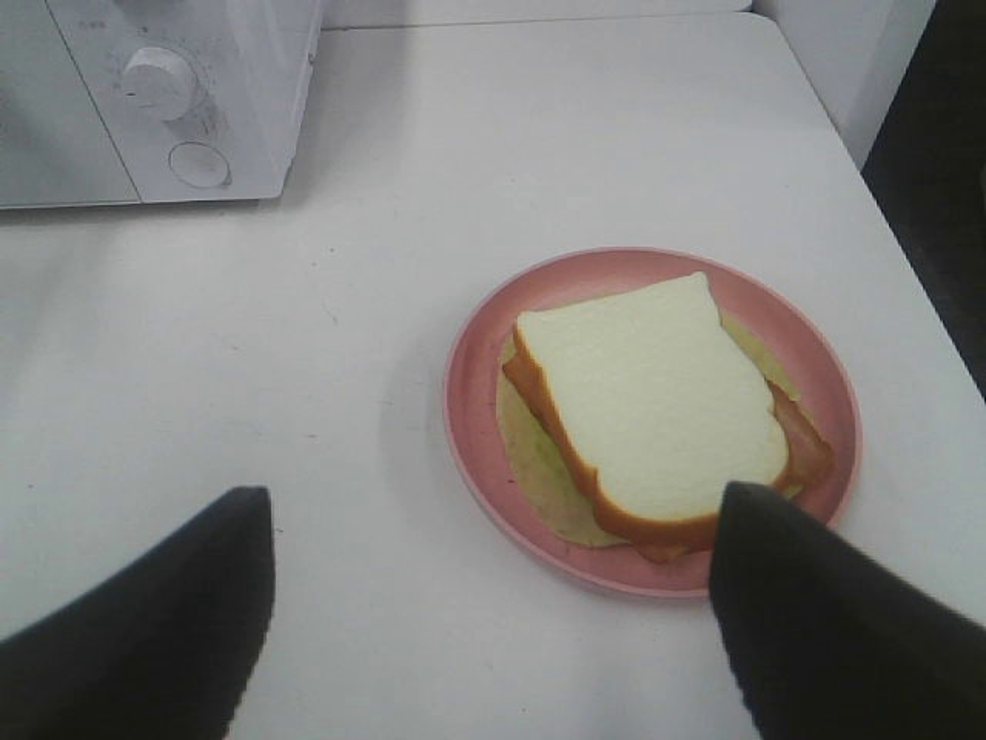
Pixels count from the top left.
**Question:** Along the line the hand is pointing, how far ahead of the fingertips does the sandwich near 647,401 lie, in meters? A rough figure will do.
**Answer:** Approx. 0.23 meters

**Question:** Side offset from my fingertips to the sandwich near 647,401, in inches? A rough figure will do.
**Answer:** Right 3 inches

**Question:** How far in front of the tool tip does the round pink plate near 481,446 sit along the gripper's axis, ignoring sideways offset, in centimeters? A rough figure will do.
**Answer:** Approx. 25 centimeters

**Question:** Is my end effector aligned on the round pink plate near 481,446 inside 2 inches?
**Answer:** No

